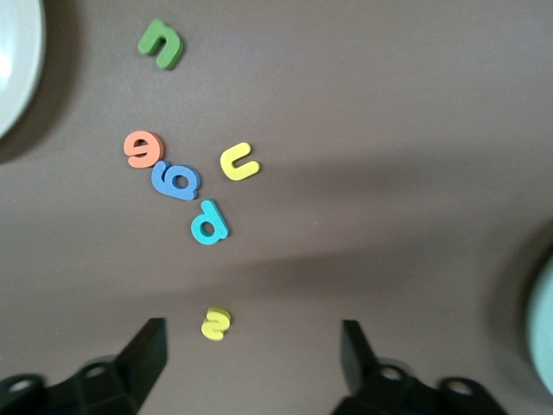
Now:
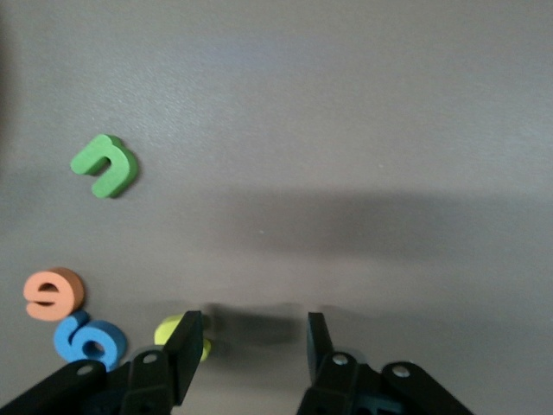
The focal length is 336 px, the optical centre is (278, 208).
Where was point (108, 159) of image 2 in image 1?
[163, 38]
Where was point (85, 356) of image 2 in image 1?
[175, 188]
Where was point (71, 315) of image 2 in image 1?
[160, 160]
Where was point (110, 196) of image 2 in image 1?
[169, 67]
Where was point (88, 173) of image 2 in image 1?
[151, 52]
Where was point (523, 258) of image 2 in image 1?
[462, 53]
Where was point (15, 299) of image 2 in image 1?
[116, 162]
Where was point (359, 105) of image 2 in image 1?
out of view
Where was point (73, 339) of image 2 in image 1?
[164, 177]
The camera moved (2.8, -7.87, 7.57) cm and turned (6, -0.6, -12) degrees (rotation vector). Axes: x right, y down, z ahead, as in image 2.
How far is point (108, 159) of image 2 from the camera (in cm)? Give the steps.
Same point in image 1: (163, 38)
Lens distortion: small
Without the rotation = (163, 38) rotated by (-6, 0.6, 12) degrees = (205, 62)
Disparity in x = 205 − 108 = 97 px
Pixels from centre = 205 − 278 = -73 px
Depth = (focal length × move right − pixels from centre × move ahead) / disparity = (336 × 2.8 − (-73) × 7.57) / 97 = (940.8 − (-552.61)) / 97 = 1493.41 / 97 = 15.4 cm
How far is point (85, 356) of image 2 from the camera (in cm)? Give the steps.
Same point in image 1: (175, 188)
Lens distortion: small
Without the rotation = (175, 188) rotated by (-6, 0.6, 12) degrees = (182, 202)
Disparity in y = 202 − 356 = -154 px
Pixels from centre = 202 − 208 = -6 px
Depth = (focal length × move down − pixels from centre × move ahead) / disparity = (336 × (-7.87) − (-6) × 7.57) / (-154) = (-2644.32 − (-45.42)) / (-154) = -2598.9 / (-154) = 16.9 cm
